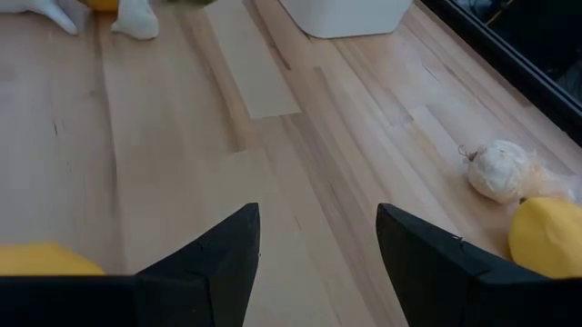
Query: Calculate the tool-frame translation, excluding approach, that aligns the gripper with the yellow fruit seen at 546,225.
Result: right by 13.5 cm; down by 3.6 cm
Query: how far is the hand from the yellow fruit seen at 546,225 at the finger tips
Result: 14.8 cm
